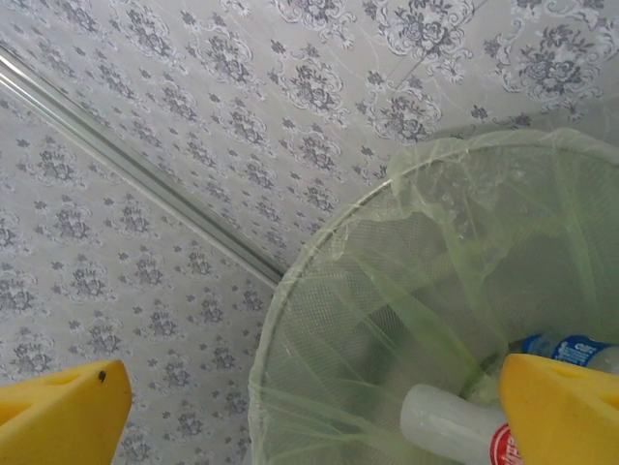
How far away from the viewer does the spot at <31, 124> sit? 20.5 inches.
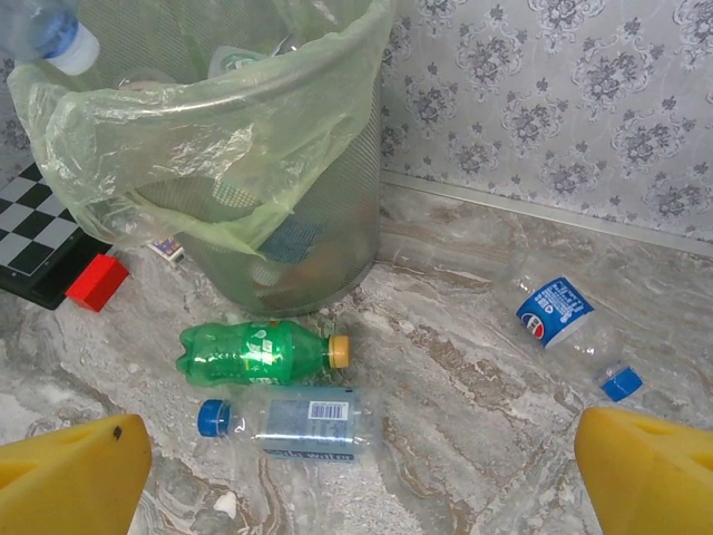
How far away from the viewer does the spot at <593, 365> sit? 15.1 inches.
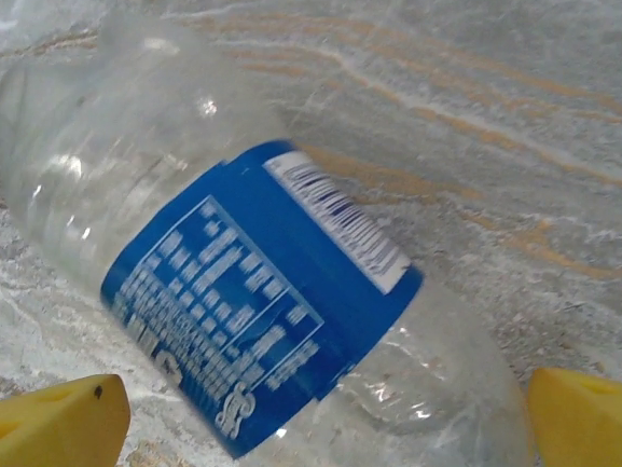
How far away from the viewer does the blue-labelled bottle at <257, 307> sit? 2.8 inches.
